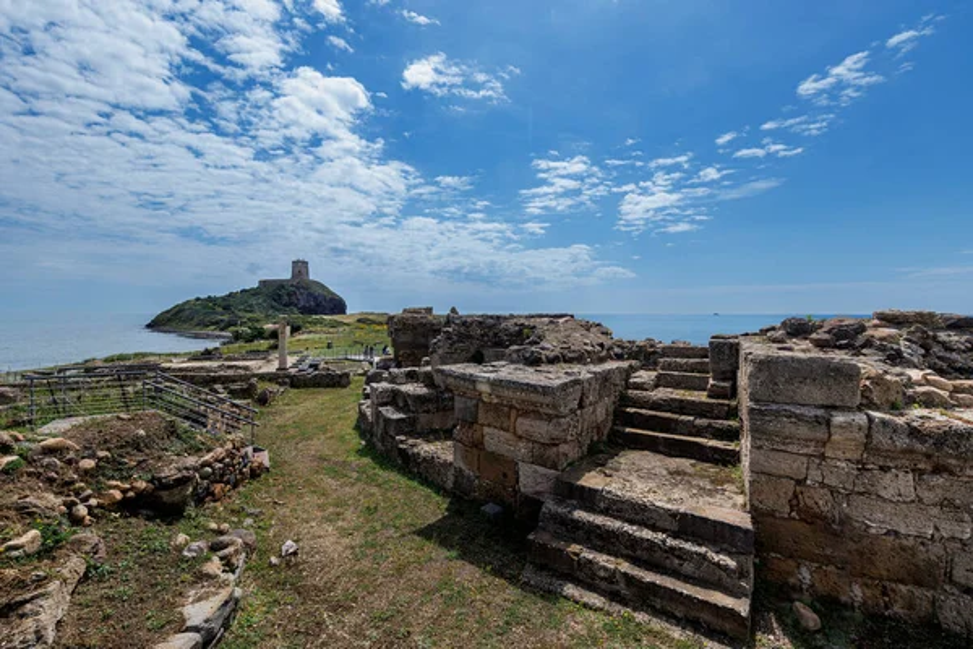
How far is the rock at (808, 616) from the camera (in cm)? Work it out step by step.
Edges: (797, 600), (814, 632)
True size ≈ 29.4 cm
Apparent size = √((814 − 797)² + (632 − 600)²) = 36 px
Focal length ≈ 420 px
Distance = focal length × true size / apparent size = 420 × 29.4 / 36 = 343.0 cm
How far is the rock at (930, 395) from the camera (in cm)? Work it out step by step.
Edges: (908, 394), (948, 395)
True size ≈ 36.6 cm
Apparent size = √((948 − 908)² + (395 − 394)²) = 40 px
Distance = focal length × true size / apparent size = 420 × 36.6 / 40 = 384.3 cm
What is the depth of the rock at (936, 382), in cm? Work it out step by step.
Edges: (923, 376), (953, 389)
True size ≈ 31.0 cm
Apparent size = √((953 − 923)² + (389 − 376)²) = 33 px
Distance = focal length × true size / apparent size = 420 × 31.0 / 33 = 394.5 cm
